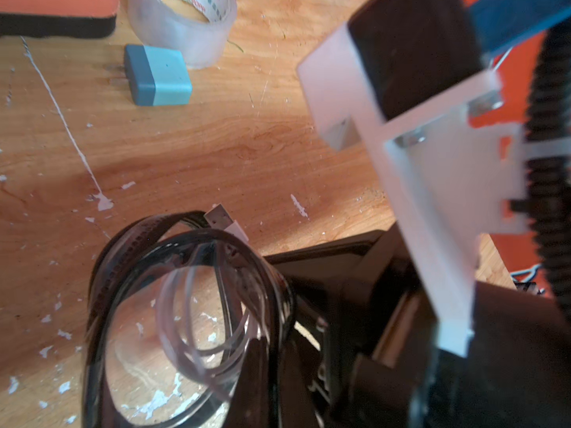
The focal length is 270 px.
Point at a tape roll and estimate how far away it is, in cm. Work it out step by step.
Pixel: (161, 28)
Edge pixels: (130, 22), (233, 22)
Span in pixels = 233 - 130 = 103 px
True span ~ 9.3 cm
Depth = focal length * true span / span in pixels = 270 * 9.3 / 103 = 24.4 cm
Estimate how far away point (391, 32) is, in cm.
6.6
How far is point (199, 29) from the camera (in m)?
0.237
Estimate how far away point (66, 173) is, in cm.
18.9
